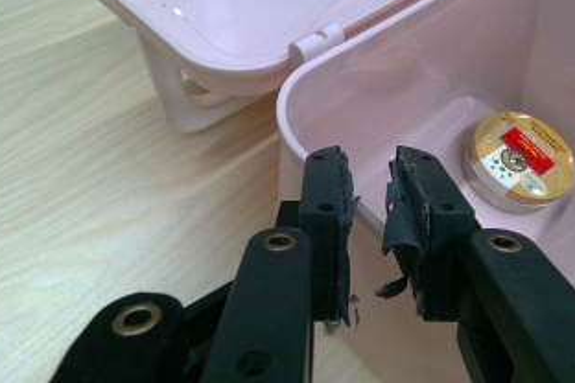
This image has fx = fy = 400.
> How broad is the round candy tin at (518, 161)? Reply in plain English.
It's about 6.7cm across.
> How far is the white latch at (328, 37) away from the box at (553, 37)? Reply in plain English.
Best guess: 18.3cm.
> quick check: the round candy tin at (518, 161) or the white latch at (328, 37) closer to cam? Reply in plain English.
The white latch, I think.
